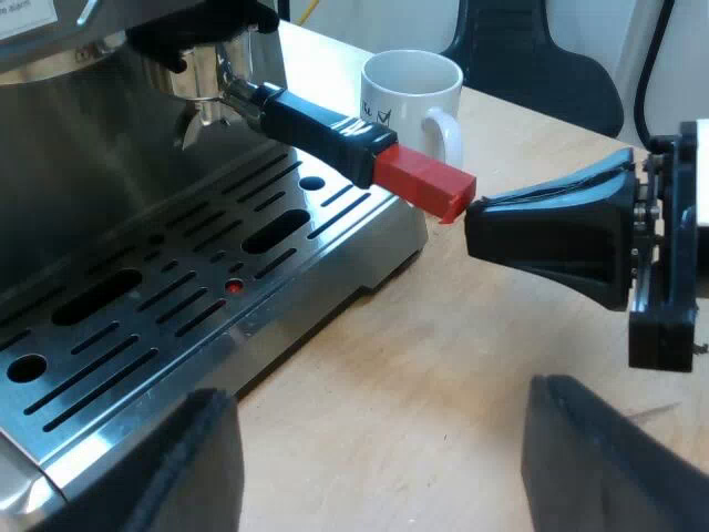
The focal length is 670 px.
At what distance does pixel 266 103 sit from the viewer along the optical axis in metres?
0.35

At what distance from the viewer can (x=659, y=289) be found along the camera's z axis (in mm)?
243

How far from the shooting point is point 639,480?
8.1 centimetres

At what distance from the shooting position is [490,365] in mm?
434

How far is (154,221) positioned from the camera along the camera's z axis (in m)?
0.44

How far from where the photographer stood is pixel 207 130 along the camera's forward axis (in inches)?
17.95

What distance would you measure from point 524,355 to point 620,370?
0.200 feet

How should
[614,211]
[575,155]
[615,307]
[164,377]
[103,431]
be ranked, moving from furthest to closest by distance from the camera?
[575,155] > [164,377] > [103,431] > [615,307] > [614,211]

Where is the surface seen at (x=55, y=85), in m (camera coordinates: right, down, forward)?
(-0.162, -0.104, 0.356)

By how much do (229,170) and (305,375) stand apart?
0.16m

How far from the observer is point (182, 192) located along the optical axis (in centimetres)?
46.0

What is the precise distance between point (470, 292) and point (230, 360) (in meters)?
0.19

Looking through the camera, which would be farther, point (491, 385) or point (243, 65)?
point (491, 385)

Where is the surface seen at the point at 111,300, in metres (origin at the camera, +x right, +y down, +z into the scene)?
(-0.150, 0.011, 0.401)

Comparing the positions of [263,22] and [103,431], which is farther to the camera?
[263,22]

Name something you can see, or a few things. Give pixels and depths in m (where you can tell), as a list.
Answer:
- metal holder (204, 78): 0.348 m
- white mug (410, 94)
- slotted drip tray (166, 299): 0.386 m
- espresso machine (79, 144): 0.382 m
- table (444, 355): 0.439 m

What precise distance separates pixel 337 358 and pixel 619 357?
18.6cm

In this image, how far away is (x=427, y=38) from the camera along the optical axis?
1.47 metres
